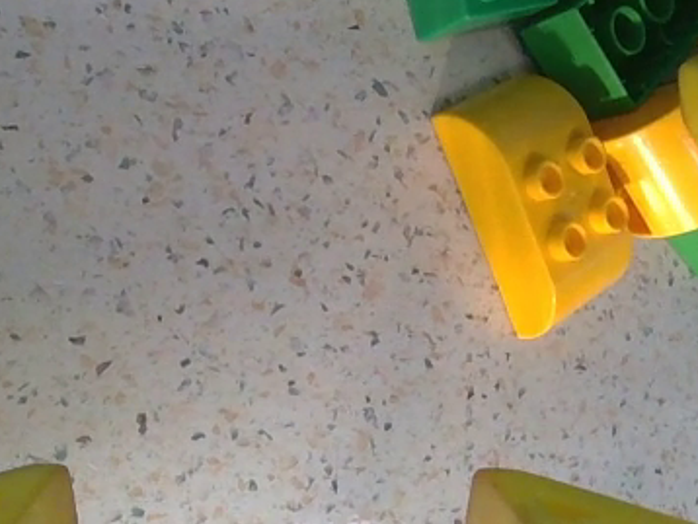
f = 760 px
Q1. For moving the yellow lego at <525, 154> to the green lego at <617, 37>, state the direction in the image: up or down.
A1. up

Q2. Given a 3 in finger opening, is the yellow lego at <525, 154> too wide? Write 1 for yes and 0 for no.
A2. 0

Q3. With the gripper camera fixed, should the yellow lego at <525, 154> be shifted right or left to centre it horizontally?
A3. left

